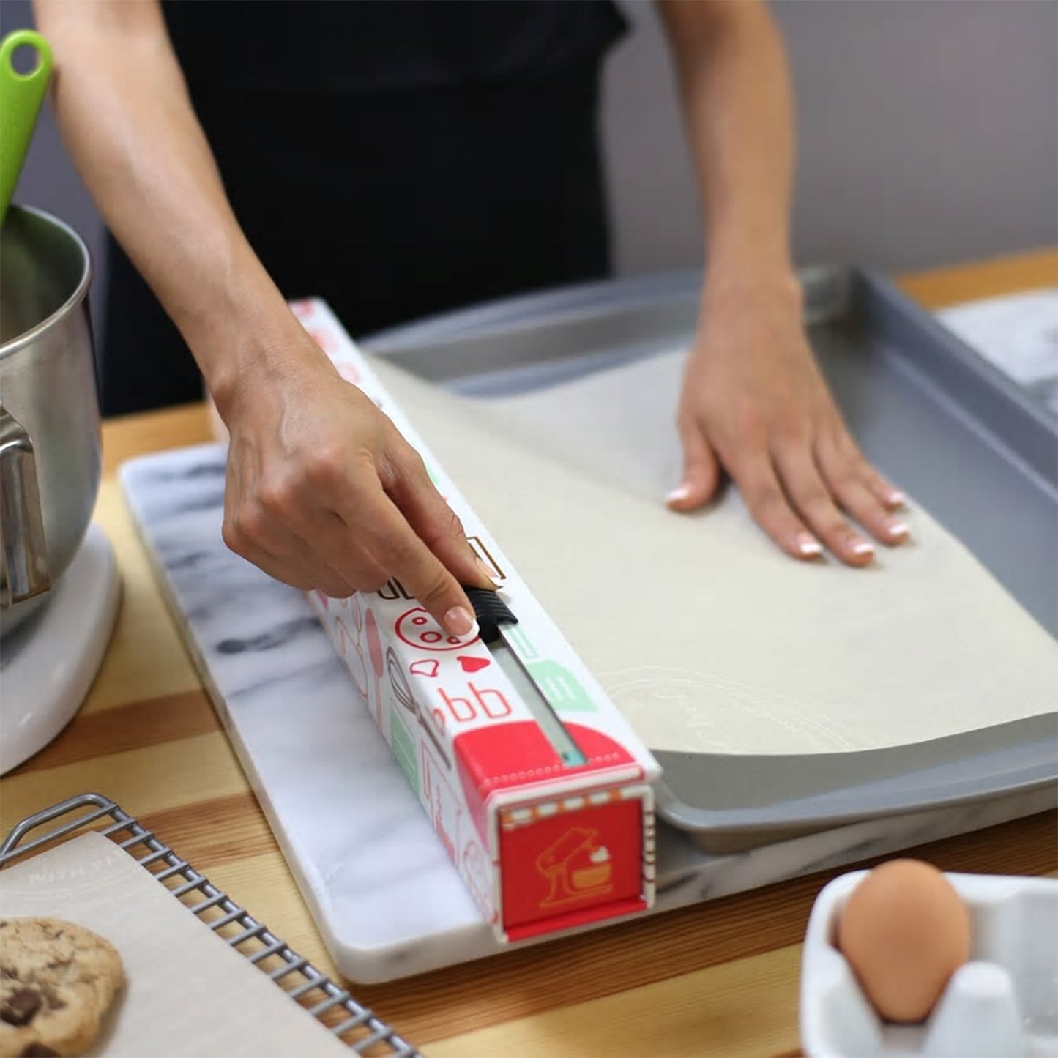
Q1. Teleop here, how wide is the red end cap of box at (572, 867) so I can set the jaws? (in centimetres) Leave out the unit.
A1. 5.9

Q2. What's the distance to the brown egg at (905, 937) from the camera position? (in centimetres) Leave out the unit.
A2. 78.9

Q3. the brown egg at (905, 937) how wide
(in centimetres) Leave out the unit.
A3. 4.6

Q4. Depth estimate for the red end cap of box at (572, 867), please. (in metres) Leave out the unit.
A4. 0.853

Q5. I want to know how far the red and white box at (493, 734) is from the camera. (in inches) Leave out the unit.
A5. 33.6

